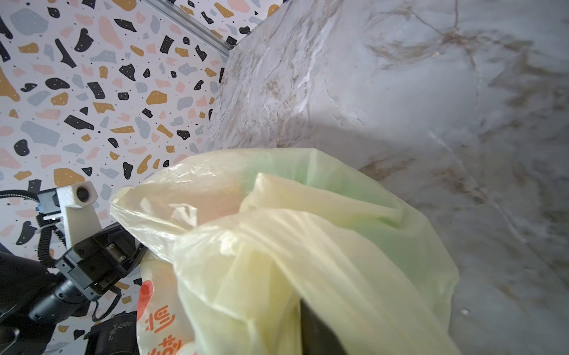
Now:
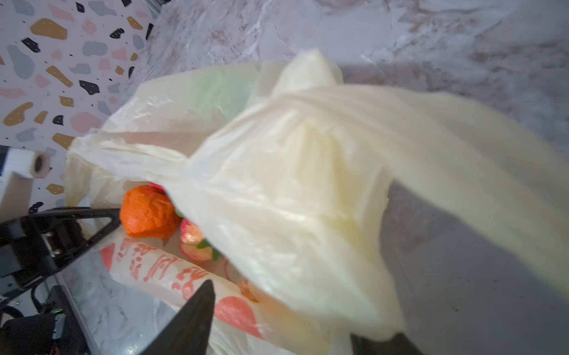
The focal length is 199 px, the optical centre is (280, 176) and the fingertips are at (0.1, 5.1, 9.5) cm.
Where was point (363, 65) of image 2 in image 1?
[432, 149]
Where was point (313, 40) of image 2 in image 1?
[367, 103]
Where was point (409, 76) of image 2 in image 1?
[506, 179]
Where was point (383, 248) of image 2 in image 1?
out of view
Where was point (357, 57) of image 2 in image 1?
[424, 135]
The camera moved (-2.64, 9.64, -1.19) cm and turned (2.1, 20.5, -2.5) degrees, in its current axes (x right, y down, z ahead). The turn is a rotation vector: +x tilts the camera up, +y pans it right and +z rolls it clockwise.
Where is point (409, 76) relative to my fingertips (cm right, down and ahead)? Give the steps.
Match in image 1: (506, 179)
Lens distortion: small
Corrected for the turn = (506, 179) rotated by (-2.1, -20.5, 2.5) degrees = (386, 191)
Shift in y = 191 − 76 = 115 px
Pixels from centre = 191 − 176 = 15 px
Depth = (focal length × move down − pixels from centre × move ahead) ÷ shift = (199 × 9.64 − 15 × (-1.19)) ÷ 115 = (1918.36 − (-17.85)) ÷ 115 = 1936.21 ÷ 115 = 16.8 cm
Right of the camera ≈ 10.8 cm
Down from the camera ≈ -8.0 cm
From the fingertips = (right, down, depth) − fingertips = (10.8, -8.0, 16.8) − (0.1, 5.1, 9.5) = (10.7, -13.1, 7.3) cm
If I closed now, would that point be between the fingertips? no
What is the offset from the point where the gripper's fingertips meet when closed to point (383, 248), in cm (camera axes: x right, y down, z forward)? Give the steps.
Match in image 1: out of view, so can't triangulate
Depth ≈ 15.1 cm
Right of the camera ≈ 7.8 cm
Down from the camera ≈ 5.1 cm
From the fingertips = (right, down, depth) − fingertips = (7.8, 5.1, 15.1) − (0.1, 5.1, 9.5) = (7.7, 0.0, 5.6) cm
If I closed now, would that point be between the fingertips? no
